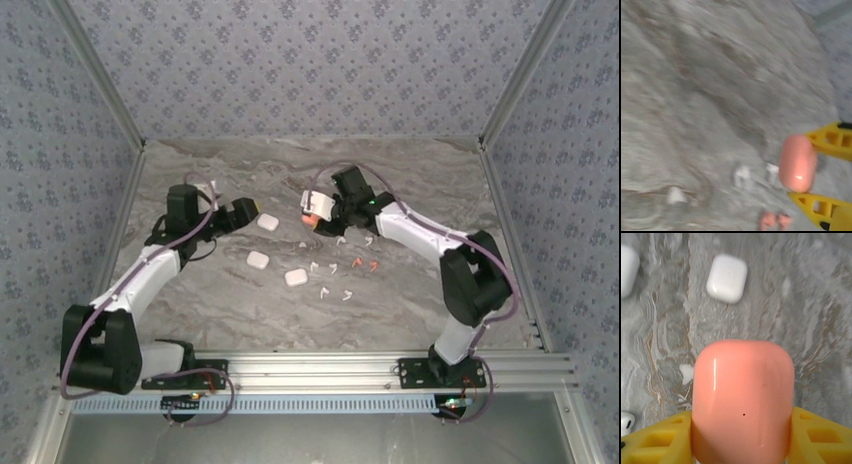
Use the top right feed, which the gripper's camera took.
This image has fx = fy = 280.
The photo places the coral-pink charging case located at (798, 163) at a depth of 228 millimeters.
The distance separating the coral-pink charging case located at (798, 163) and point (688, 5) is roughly 274 millimeters.
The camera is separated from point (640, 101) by 281 millimeters.
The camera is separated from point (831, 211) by 229 millimeters.
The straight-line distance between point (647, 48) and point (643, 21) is 34 millimeters.
